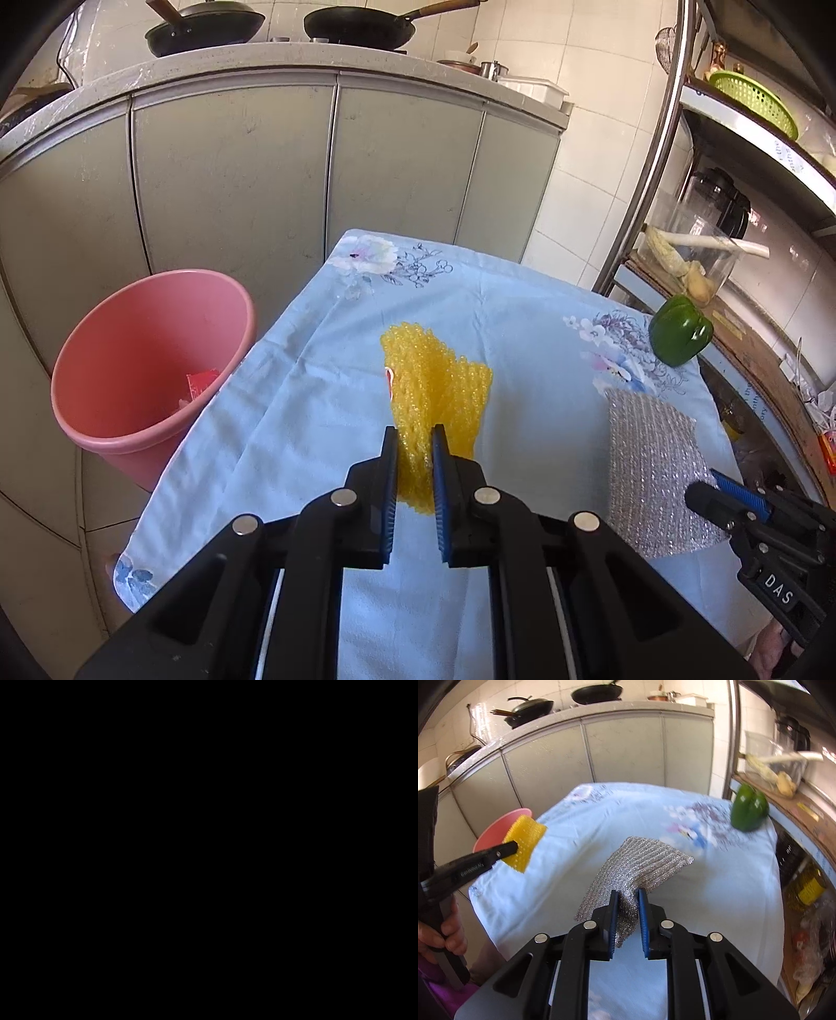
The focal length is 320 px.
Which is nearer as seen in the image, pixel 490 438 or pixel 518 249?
pixel 490 438

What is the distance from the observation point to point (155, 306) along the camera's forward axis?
27.7 centimetres

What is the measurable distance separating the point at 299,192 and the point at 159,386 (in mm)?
454

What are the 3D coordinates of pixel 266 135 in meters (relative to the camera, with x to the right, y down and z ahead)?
(-0.275, -0.401, 0.442)

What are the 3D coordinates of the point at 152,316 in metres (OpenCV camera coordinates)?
(-0.306, -0.044, 0.279)

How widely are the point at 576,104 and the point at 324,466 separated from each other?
118.1 centimetres

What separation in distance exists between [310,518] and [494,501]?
47 millimetres

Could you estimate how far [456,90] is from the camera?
0.56 metres

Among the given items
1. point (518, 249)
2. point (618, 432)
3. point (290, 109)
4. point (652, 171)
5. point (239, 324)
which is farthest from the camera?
point (518, 249)

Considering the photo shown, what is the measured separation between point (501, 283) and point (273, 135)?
1.617ft

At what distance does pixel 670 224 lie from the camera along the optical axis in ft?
1.54

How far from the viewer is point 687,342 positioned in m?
0.29

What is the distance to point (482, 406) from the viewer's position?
0.489 ft

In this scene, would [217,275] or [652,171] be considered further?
[652,171]

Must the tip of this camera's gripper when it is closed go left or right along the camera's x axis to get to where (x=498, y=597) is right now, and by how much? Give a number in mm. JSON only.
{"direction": "right", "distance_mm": 17}

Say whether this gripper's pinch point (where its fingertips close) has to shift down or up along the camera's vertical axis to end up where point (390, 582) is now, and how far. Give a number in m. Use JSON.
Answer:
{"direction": "down", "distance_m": 0.081}

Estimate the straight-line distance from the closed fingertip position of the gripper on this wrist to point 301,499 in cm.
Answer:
8.4

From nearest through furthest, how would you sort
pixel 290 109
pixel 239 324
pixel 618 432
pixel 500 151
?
1. pixel 618 432
2. pixel 239 324
3. pixel 290 109
4. pixel 500 151

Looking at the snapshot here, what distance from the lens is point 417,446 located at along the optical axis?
11.2cm

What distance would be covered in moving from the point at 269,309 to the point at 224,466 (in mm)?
622

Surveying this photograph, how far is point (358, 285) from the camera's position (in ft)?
1.03

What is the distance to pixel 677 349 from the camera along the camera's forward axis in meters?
0.30

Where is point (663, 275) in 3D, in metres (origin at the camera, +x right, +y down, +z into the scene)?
(0.466, -0.148, 0.463)

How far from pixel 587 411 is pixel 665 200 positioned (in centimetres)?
53.3

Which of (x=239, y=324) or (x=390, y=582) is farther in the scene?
(x=239, y=324)

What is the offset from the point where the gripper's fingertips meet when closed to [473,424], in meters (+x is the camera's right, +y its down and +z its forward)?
(0.026, -0.003, 0.012)

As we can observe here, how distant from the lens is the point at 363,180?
0.63 meters
